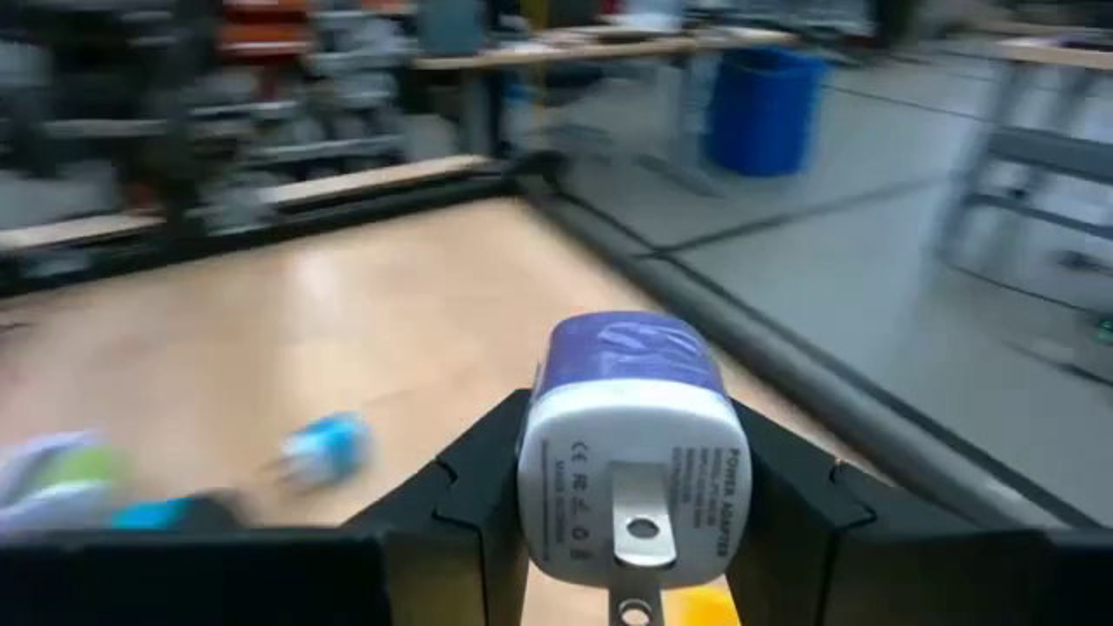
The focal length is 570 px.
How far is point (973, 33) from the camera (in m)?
4.622
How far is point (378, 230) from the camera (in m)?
0.634
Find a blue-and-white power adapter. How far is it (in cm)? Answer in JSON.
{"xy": [635, 480], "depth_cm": 6.8}
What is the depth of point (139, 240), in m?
0.561
